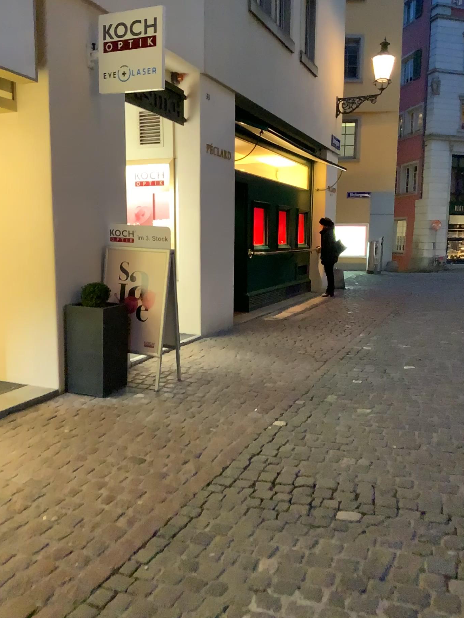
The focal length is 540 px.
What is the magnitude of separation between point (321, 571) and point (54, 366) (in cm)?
286

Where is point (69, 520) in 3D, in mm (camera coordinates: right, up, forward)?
(-732, -958, 2443)

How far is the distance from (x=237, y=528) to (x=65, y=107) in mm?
3382

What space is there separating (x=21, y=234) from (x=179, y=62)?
1823 mm

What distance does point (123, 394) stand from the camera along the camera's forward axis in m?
4.27

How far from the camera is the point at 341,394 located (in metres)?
4.30

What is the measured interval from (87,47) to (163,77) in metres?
0.69

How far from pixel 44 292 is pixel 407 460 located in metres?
2.91

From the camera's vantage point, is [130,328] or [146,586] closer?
[146,586]

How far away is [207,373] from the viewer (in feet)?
16.1

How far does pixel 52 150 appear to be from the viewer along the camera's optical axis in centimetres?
400

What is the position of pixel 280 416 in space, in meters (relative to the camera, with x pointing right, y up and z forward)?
(0.35, -0.77, 3.85)

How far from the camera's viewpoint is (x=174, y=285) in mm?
4558

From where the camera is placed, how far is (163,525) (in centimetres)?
243

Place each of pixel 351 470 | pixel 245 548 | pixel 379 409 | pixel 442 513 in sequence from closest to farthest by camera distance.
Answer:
1. pixel 245 548
2. pixel 442 513
3. pixel 351 470
4. pixel 379 409

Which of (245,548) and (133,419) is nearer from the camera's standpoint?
(245,548)

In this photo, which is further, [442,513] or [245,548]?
[442,513]

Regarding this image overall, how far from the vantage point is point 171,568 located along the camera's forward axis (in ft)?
6.90

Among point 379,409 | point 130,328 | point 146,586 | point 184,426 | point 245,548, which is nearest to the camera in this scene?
point 146,586

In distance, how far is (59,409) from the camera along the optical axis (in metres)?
3.88

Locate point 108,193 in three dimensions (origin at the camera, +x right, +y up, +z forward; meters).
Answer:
(-1.05, 0.98, 4.56)

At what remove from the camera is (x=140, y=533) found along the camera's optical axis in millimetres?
2365

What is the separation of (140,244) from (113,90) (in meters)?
1.25
